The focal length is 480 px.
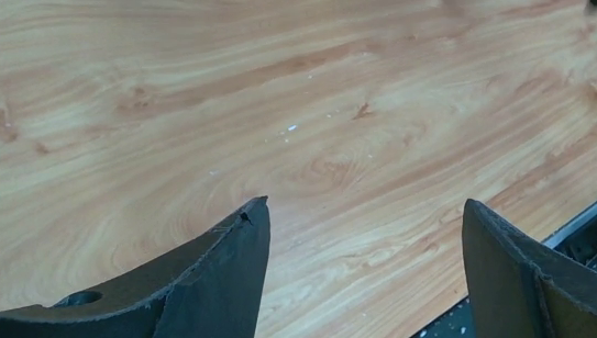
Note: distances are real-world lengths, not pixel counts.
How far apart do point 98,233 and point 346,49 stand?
269mm

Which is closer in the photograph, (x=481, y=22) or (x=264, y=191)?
(x=264, y=191)

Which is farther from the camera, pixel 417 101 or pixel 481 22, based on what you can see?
pixel 481 22

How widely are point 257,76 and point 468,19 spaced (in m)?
0.273

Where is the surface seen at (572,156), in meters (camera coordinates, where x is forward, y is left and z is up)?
(0.536, -0.334, 0.015)

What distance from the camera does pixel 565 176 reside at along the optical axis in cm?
52.4

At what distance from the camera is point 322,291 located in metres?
0.401

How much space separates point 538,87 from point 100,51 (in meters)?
0.471

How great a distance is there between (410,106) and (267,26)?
160mm

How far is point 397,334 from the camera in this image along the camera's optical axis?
0.411m

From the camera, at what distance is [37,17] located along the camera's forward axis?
15.00 inches

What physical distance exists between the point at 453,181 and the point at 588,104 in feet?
0.851

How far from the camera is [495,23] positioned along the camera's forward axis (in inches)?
21.40

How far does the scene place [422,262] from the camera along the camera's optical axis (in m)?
0.436

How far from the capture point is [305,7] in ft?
1.507

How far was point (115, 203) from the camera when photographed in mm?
368

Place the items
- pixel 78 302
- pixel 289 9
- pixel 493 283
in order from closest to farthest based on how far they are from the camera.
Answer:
pixel 78 302, pixel 493 283, pixel 289 9

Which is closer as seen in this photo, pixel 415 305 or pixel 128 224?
pixel 128 224

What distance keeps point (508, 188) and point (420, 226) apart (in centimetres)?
12.5

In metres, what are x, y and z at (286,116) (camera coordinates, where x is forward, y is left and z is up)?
(0.427, 0.009, 0.047)

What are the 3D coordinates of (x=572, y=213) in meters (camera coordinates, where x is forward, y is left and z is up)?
(0.514, -0.319, -0.053)

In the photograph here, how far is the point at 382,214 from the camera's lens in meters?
0.434

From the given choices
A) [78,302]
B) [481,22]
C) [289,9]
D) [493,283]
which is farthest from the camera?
[481,22]
